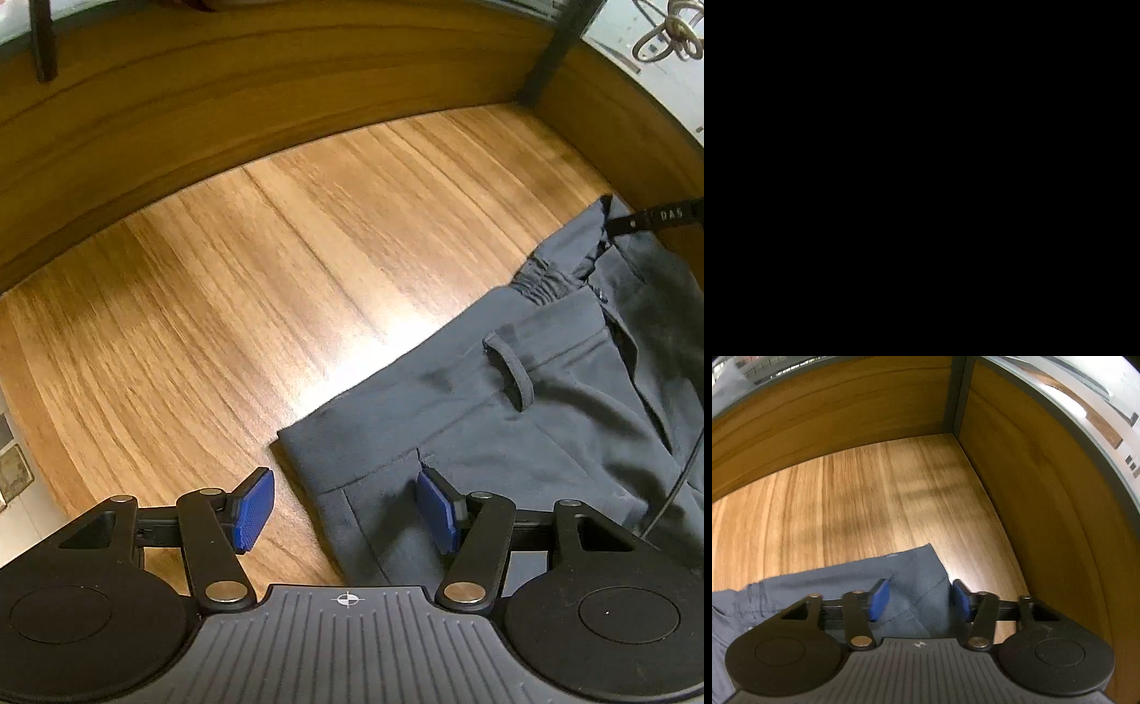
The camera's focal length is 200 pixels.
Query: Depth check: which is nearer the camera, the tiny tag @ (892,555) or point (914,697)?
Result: Point (914,697)
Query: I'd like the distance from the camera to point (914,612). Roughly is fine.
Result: 0.16 meters
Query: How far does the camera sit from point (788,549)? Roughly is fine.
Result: 0.17 meters
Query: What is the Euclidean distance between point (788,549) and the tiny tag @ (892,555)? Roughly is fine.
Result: 0.11 meters
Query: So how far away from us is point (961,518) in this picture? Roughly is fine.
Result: 0.19 meters
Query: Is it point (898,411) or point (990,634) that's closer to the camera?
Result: Point (990,634)
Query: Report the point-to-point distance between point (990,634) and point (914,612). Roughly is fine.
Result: 0.10 meters
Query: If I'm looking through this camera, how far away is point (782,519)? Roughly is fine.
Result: 0.18 meters
